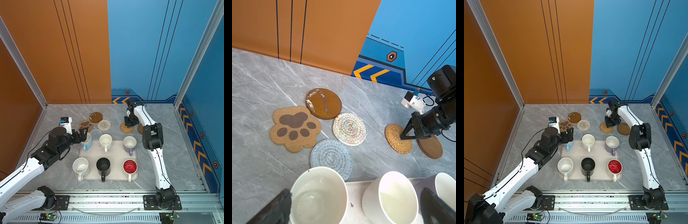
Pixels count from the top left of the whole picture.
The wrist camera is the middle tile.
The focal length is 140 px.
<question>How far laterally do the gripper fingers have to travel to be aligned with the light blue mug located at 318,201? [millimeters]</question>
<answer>left by 73</answer>
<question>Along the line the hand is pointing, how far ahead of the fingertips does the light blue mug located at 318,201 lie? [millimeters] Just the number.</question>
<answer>112</answer>
